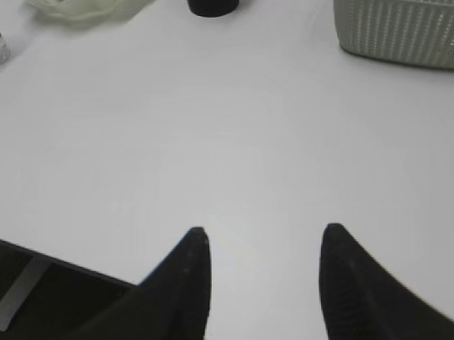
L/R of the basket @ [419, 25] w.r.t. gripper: right
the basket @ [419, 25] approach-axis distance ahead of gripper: 37.4cm
